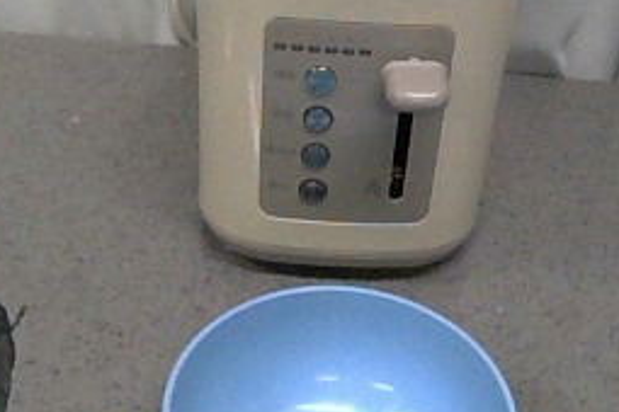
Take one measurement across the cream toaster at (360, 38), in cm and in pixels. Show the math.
Real size ~ 14.6 cm
Edge pixels: (196, 31), (509, 45)
Apparent size = sqrt((509 - 196)**2 + (45 - 31)**2) = 313 px
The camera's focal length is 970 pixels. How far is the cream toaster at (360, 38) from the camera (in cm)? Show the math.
Depth = focal length * real size / apparent size = 970 * 14.6 / 313 = 45.2 cm
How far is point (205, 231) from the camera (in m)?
0.55
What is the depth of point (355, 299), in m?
0.43
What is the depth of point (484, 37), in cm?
43.9
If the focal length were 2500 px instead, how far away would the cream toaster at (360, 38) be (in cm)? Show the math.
Depth = focal length * real size / apparent size = 2500 * 14.6 / 313 = 116.6 cm
